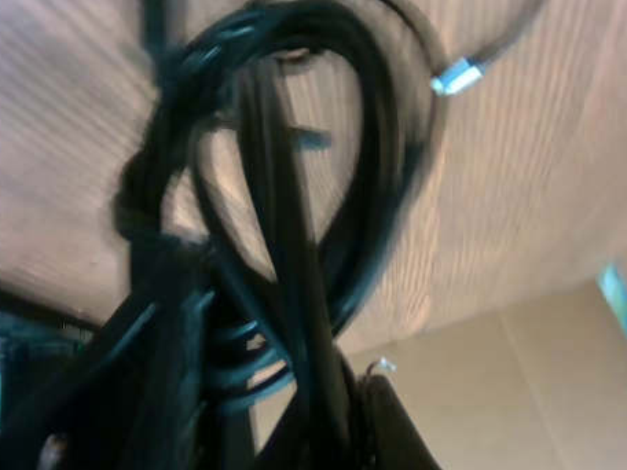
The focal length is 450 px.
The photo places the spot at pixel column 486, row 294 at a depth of 30.3 inches.
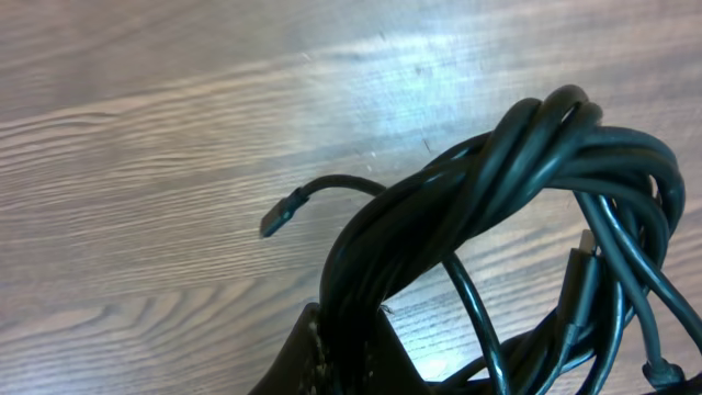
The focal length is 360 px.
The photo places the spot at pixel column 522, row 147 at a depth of 3.0 inches.
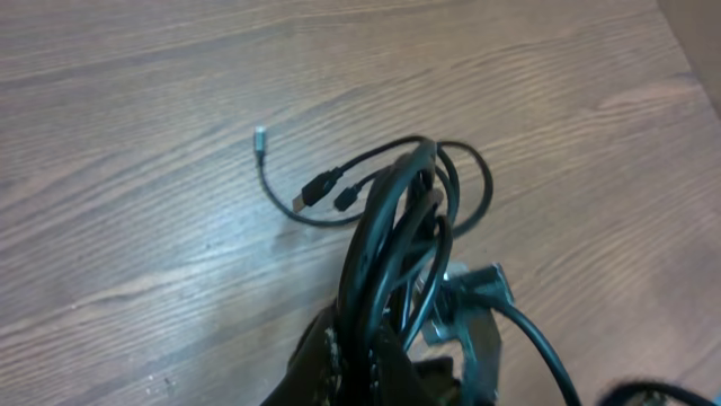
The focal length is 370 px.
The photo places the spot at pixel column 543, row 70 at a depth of 20.7 inches.
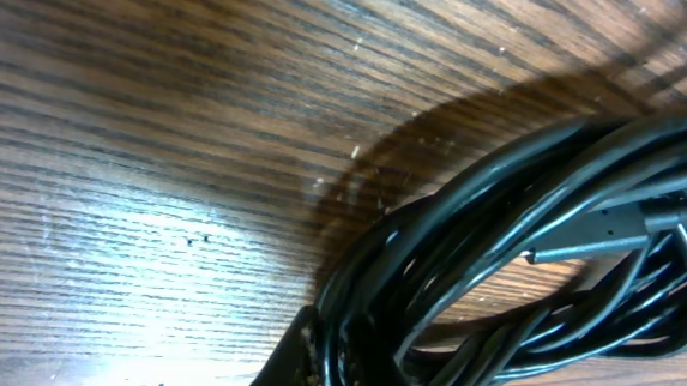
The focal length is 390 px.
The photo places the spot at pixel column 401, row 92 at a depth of 3.1 inches.
